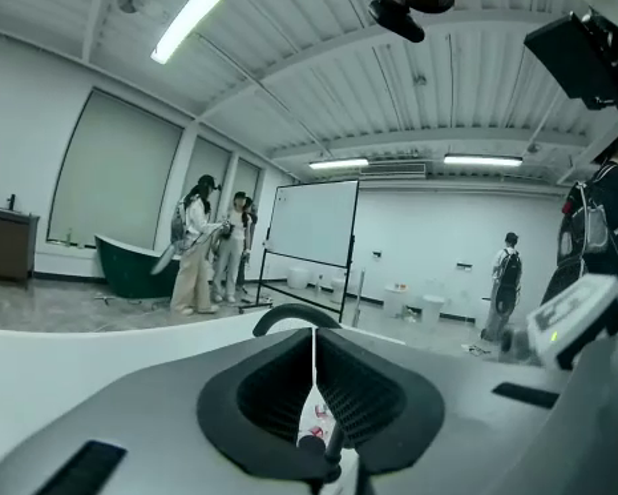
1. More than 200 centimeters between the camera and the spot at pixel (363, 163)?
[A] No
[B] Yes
[B] Yes
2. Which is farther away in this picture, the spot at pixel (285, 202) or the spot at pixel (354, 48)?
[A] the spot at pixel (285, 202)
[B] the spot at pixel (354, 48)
[A] the spot at pixel (285, 202)
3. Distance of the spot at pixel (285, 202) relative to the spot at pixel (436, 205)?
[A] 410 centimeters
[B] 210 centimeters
[A] 410 centimeters
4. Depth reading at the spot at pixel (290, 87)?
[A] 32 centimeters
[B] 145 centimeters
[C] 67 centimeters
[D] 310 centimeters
[D] 310 centimeters
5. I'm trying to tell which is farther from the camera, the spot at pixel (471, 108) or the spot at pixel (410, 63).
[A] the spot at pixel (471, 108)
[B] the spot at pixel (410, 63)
[A] the spot at pixel (471, 108)
